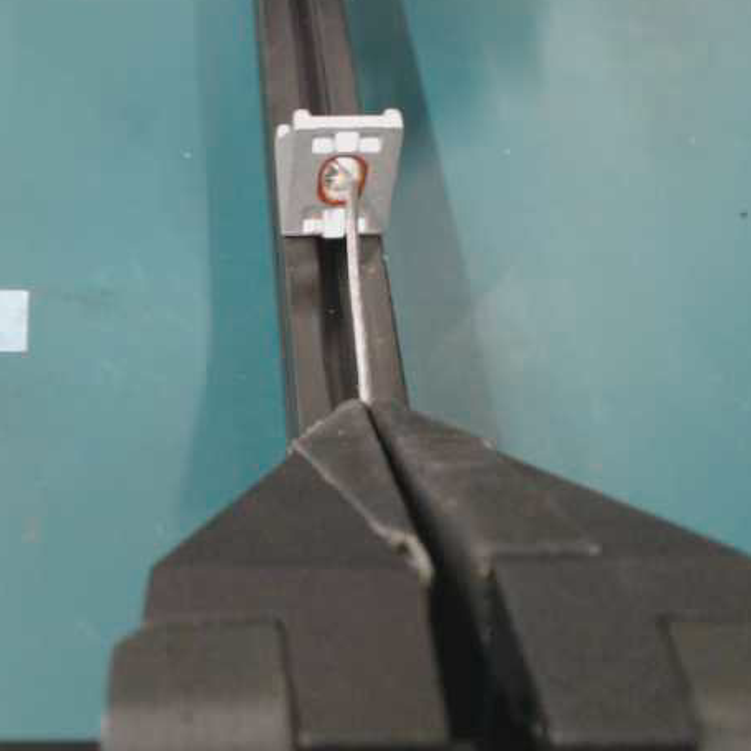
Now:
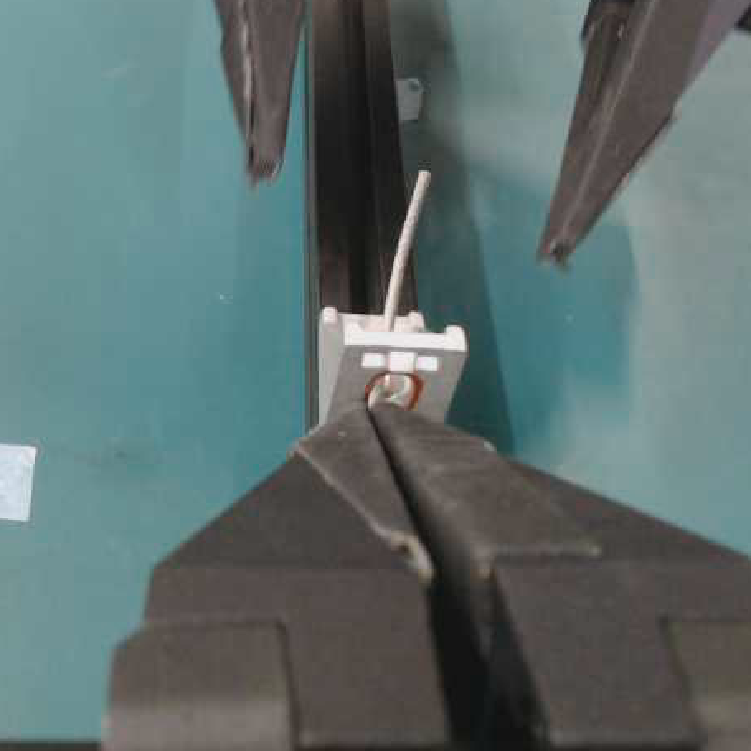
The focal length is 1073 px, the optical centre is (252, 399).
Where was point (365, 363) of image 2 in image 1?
[315, 149]
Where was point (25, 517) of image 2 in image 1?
[24, 348]
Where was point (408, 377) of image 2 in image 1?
[354, 160]
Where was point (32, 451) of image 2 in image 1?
[24, 294]
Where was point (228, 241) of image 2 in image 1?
[190, 107]
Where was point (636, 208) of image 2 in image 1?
[567, 55]
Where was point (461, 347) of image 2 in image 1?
[398, 125]
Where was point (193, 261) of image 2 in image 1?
[160, 126]
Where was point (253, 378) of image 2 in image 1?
[222, 221]
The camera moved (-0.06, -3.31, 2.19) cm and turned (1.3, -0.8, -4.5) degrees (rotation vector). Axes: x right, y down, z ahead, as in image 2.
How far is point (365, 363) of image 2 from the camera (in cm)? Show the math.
Same point in image 1: (315, 149)
Lens distortion: small
Corrected for the turn = (315, 149) rotated by (-1.3, 0.8, 4.5) degrees = (348, 181)
Parallax in y = 181 - 363 = -182 px
Pixels from centre = 181 - 399 = -218 px
Depth = (focal length · move down - pixels from centre · move ahead) / parallax = (1073 · (-3.31) - (-218) · 2.19) / (-182) = (-3551.63 - (-477.42)) / (-182) = -3074.21 / (-182) = 16.9 cm
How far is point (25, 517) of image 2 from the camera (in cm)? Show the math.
Same point in image 1: (24, 348)
Lens distortion: small
Corrected for the turn = (24, 348) rotated by (-1.3, 0.8, 4.5) degrees = (44, 355)
Parallax in y = 355 - 517 = -162 px
Pixels from centre = 355 - 399 = -44 px
Depth = (focal length · move down - pixels from centre · move ahead) / parallax = (1073 · (-3.31) - (-44) · 2.19) / (-162) = (-3551.63 - (-96.36)) / (-162) = -3455.27 / (-162) = 21.3 cm
